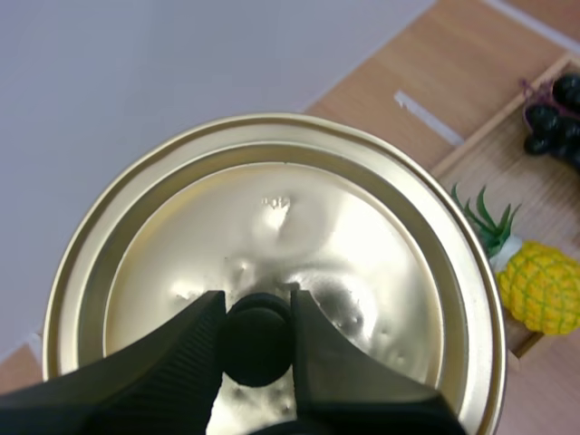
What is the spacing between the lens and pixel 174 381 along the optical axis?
79 mm

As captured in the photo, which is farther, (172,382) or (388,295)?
(388,295)

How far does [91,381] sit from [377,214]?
4.65 inches

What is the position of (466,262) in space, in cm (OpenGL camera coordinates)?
(6.7, -1.9, -13.8)

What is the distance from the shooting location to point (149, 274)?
0.156 metres

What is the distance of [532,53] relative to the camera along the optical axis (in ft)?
1.210

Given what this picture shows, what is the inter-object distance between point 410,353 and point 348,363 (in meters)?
0.086

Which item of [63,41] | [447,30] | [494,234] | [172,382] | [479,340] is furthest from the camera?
[63,41]

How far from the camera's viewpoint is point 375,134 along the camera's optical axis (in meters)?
0.367

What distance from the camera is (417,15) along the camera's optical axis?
40.3 centimetres

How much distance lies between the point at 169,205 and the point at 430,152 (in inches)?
10.95

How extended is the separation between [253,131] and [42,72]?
0.464 m

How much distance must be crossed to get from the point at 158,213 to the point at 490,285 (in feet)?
0.466

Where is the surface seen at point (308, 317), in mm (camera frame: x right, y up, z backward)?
(3, -29, -98)

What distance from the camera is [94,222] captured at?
0.151m

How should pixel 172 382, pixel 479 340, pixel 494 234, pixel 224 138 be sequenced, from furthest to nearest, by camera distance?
pixel 494 234 → pixel 224 138 → pixel 479 340 → pixel 172 382

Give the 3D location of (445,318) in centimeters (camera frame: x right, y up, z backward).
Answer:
(6.1, -4.2, -14.2)

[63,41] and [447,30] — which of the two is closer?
[447,30]

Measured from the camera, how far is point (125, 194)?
15.3 centimetres

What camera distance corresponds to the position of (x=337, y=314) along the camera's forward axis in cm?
14.6

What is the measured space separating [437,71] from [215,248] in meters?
0.340

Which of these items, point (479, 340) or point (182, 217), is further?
point (182, 217)

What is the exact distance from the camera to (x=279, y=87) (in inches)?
15.40
